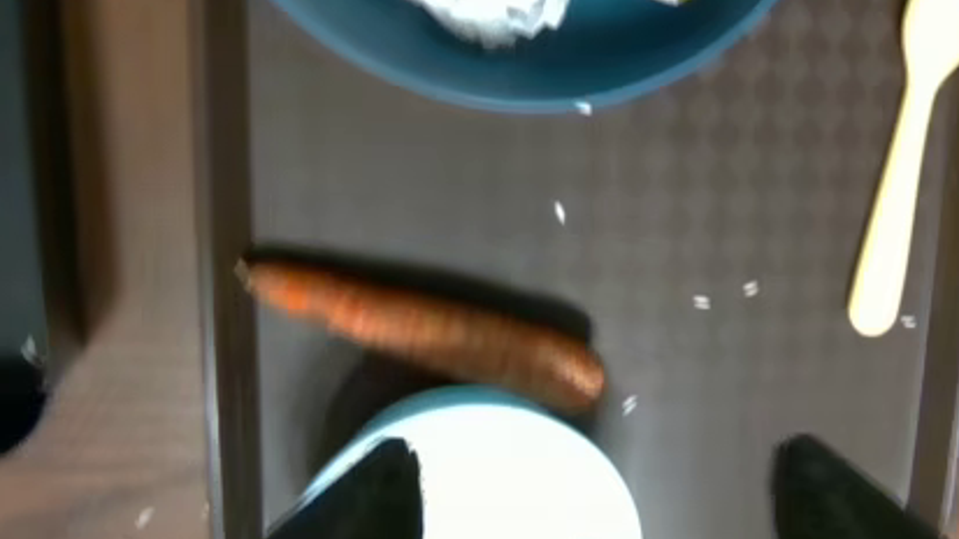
How far ahead of the fingertips is the yellow spoon @ (943, 8), measured along the gripper's pointing direction (cm)? Just the number.
23.3

Give the distance from the end effector fingertips to the brownish carrot @ (453, 338). Use cm. Just the number.
17.0

My fingers vs the yellow spoon @ (943, 8): how far apart, left to right (cm)? Just the number. Use signs: + is right.
14.1

